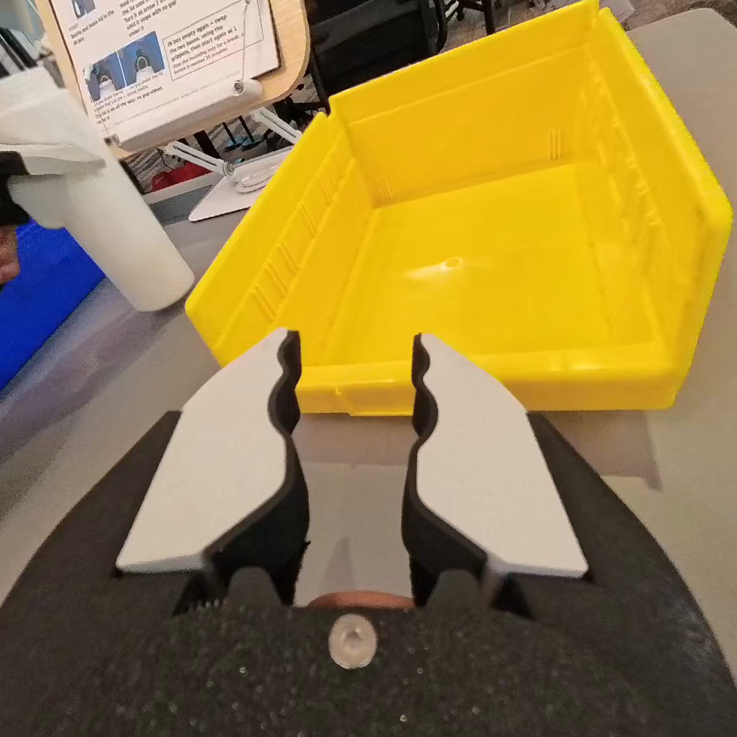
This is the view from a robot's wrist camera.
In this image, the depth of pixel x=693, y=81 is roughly 36 cm.
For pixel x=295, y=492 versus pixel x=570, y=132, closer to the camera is pixel x=295, y=492.
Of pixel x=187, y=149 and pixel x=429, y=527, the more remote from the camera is pixel x=187, y=149.
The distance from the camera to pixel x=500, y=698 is 5 cm.
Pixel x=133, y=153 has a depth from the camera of 50 cm.
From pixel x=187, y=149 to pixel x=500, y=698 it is 67 cm.
